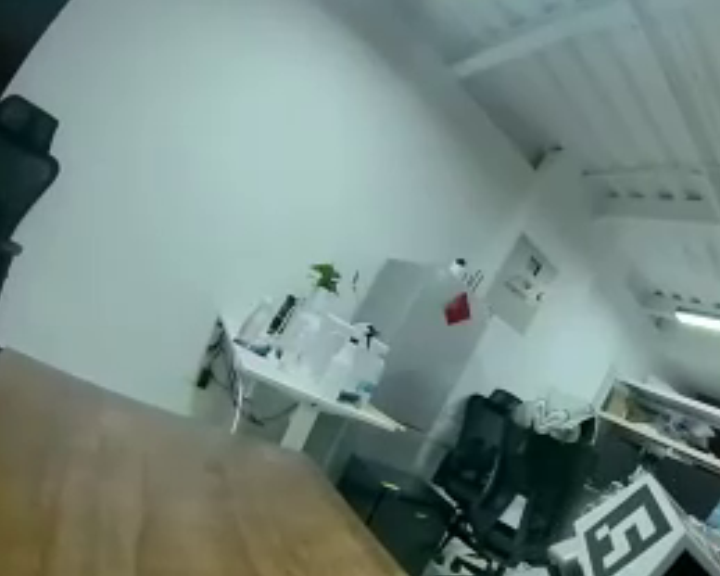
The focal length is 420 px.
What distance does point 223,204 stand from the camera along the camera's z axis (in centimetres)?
245.8

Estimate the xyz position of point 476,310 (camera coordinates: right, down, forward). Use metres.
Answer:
(0.652, 0.114, 2.410)

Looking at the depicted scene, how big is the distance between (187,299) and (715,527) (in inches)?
135.51

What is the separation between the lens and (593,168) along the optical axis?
2.924m

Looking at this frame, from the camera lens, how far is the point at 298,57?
2533 millimetres

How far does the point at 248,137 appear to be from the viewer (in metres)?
2.477

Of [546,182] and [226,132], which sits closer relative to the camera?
[226,132]

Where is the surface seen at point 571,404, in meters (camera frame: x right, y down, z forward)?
(0.873, 0.481, 1.593)

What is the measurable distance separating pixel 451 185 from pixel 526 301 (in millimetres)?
996

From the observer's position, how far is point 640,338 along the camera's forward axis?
3482mm

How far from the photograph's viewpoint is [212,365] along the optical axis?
96.74 inches

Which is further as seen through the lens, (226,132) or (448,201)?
(448,201)

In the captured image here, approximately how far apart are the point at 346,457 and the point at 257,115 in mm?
1859

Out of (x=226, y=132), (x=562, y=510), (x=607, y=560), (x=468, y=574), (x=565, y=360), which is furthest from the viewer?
(x=565, y=360)

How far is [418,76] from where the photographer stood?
2782 mm

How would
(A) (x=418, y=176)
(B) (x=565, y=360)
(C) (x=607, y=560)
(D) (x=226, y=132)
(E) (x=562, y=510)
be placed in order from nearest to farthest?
(C) (x=607, y=560), (E) (x=562, y=510), (D) (x=226, y=132), (A) (x=418, y=176), (B) (x=565, y=360)

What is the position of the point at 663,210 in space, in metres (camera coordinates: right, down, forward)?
(2.035, -0.688, 2.519)

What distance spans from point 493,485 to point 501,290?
149.5 cm

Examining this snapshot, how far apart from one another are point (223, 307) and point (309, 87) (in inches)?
50.30

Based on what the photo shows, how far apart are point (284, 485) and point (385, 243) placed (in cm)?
213.0

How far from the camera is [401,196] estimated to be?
276.5 cm

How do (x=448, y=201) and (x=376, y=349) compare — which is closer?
(x=376, y=349)

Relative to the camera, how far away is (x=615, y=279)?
10.872ft
